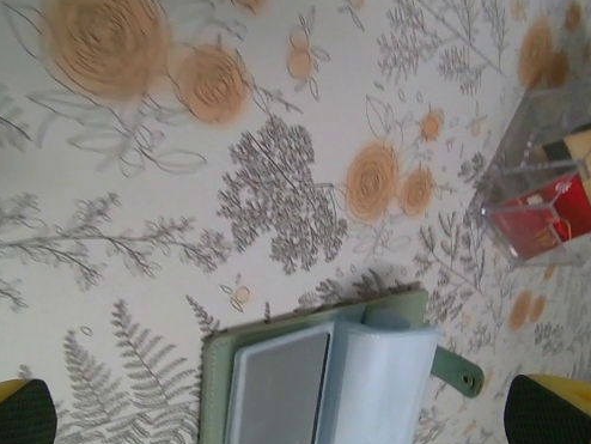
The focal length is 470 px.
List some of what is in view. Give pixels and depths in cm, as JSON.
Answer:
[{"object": "dark credit card", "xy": [274, 417], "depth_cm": 22.7}, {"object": "card holder", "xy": [242, 413], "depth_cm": 21.1}]

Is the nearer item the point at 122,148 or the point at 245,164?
the point at 122,148

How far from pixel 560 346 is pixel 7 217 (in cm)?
56.5

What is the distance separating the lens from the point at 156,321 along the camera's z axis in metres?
0.18

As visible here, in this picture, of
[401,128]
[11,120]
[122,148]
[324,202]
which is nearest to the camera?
[11,120]

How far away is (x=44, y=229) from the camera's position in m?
0.14

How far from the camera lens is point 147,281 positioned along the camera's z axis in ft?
0.57

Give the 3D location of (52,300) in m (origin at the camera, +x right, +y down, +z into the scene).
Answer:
(-0.082, 0.027, 0.152)

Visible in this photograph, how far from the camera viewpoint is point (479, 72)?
0.938 ft

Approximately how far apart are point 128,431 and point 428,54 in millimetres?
232

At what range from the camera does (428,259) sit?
0.991ft

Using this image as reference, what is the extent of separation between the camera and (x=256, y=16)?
177 millimetres

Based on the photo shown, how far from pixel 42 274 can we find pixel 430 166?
8.37 inches

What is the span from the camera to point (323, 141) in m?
0.22

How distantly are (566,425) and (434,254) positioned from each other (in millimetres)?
232

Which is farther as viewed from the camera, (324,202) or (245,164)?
(324,202)

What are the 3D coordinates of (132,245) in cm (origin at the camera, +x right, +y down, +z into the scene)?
(-6.0, 0.9, 16.7)

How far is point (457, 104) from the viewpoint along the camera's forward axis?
0.28 meters
